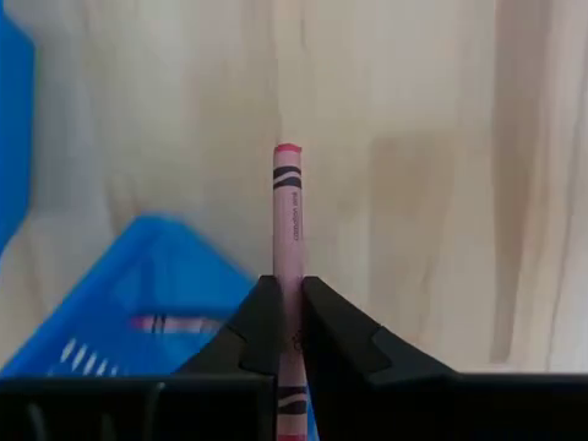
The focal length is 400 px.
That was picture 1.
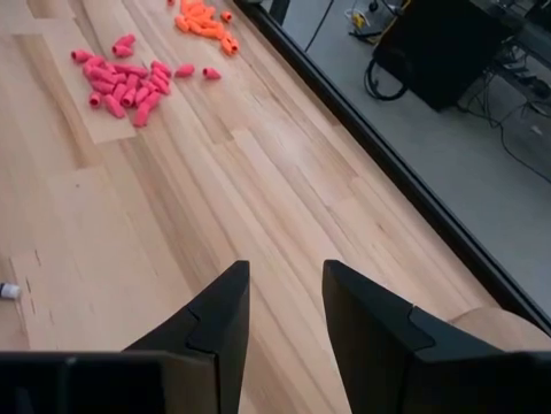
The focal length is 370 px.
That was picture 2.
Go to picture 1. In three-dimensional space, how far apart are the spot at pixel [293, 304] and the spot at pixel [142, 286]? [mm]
That's roughly 133 mm.

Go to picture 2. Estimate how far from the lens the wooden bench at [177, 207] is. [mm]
321 mm, roughly.

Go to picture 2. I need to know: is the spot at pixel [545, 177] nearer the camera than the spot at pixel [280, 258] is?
nope

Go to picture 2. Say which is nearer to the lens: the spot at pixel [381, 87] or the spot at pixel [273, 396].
Going with the spot at pixel [273, 396].

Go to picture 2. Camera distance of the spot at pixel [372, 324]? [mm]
74 mm or so.

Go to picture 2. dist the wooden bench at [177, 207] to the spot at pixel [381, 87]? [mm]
Somewhere around 2198 mm.

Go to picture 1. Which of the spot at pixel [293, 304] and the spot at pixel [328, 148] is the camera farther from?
The spot at pixel [328, 148] is farther.

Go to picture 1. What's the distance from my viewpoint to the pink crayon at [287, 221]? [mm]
110 mm, roughly.

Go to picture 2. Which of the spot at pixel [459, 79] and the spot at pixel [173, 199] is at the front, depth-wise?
The spot at pixel [173, 199] is the nearer one.

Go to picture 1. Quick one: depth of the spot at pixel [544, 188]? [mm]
Estimated at 228 mm.

